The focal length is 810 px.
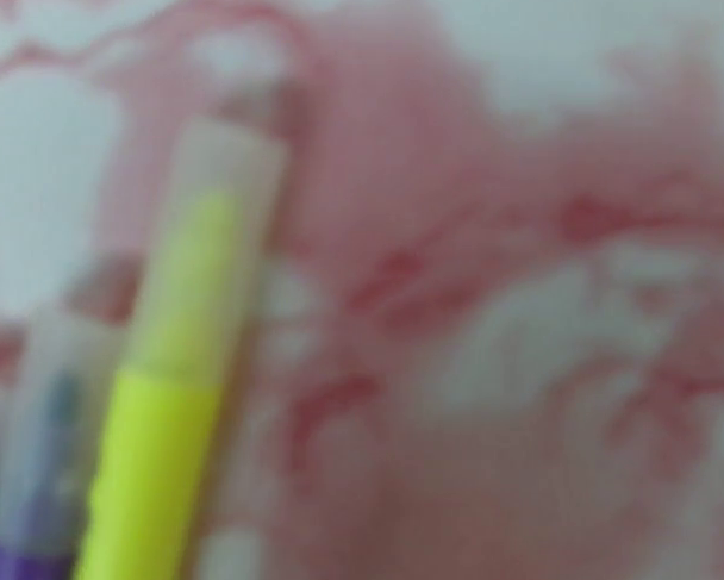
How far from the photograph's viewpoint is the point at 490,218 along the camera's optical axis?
0.373ft

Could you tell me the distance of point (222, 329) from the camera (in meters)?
0.109

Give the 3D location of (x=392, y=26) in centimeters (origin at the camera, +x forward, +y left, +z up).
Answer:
(11.6, -0.5, 4.0)

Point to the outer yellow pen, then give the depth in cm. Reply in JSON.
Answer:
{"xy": [143, 504], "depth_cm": 10.3}

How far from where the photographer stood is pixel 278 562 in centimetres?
11.4

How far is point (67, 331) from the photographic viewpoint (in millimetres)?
116

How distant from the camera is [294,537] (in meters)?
0.114

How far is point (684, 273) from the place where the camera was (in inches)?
4.36

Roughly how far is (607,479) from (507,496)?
0.60 inches

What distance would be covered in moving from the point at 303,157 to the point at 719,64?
6.8 centimetres

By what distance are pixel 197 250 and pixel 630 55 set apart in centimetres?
7.1

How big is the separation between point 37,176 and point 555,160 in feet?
0.262

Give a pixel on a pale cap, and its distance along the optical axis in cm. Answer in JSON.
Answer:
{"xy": [224, 160], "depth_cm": 11.4}

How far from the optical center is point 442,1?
0.115 m

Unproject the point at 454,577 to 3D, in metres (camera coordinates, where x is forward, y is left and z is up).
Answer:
(0.112, -0.014, -0.042)

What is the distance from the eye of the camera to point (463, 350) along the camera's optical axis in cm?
11.3
